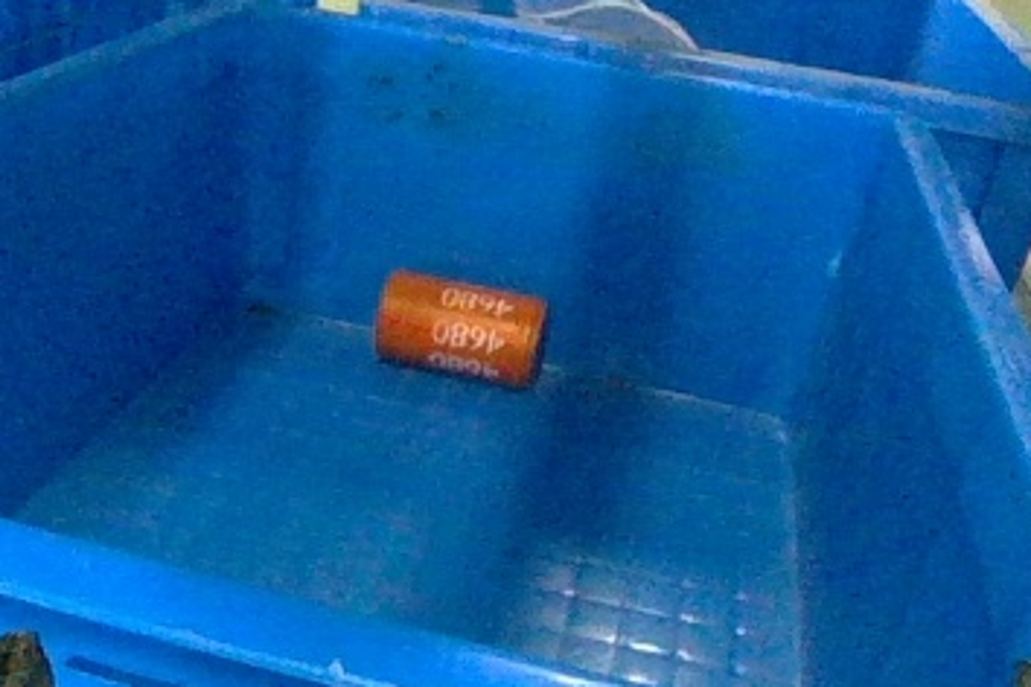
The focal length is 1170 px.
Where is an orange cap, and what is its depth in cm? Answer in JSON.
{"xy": [461, 330], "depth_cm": 56.3}
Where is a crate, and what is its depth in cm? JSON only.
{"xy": [895, 39], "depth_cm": 91.5}
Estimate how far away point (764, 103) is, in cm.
51.6
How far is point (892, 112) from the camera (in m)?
0.506
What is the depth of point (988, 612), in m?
0.249
